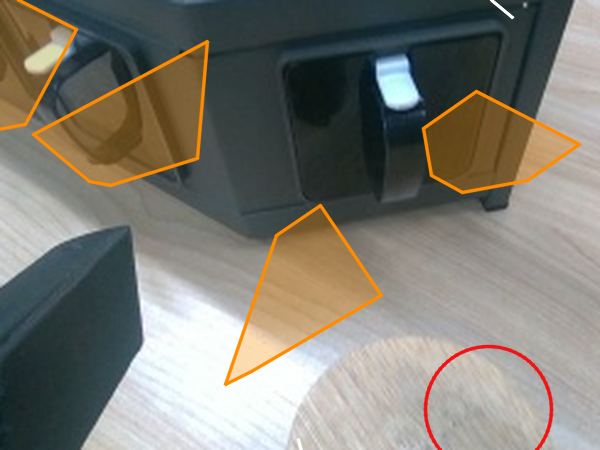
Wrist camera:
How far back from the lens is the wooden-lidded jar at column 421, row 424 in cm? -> 13.8 cm.
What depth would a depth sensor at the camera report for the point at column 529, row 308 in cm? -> 24.6 cm.
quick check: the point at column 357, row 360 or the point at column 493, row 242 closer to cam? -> The point at column 357, row 360.
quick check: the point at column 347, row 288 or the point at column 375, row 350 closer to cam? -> The point at column 375, row 350.
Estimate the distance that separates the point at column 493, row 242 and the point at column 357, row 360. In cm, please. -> 14.8 cm.
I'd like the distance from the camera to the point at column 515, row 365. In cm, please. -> 23.0 cm.
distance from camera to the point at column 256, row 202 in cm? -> 24.9 cm.
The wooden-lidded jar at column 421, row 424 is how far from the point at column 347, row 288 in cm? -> 12.4 cm.
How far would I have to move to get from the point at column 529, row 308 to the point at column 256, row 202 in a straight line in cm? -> 13.7 cm.
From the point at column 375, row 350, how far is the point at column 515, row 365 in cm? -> 11.1 cm.
